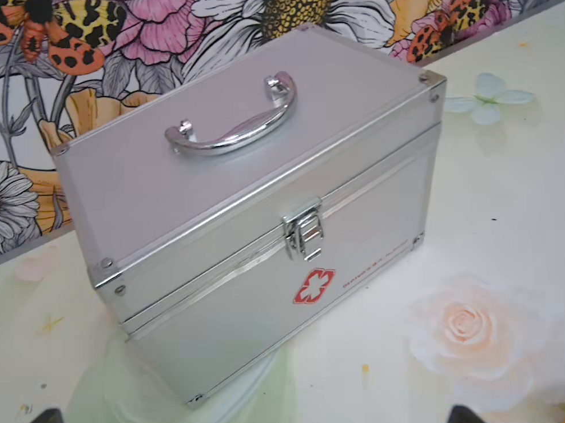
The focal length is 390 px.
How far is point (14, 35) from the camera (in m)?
0.376
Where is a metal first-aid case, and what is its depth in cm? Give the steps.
Location: (246, 195)
Opposite edges: (99, 293), (433, 73)
Size in pixels = √((433 − 99)² + (293 − 73)²) = 400 px
Physical size ≈ 24.2 cm
Depth = focal length × physical size ÷ size in pixels = 390 × 24.2 ÷ 400 = 23.6 cm
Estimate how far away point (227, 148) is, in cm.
24.2
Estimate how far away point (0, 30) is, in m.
0.369
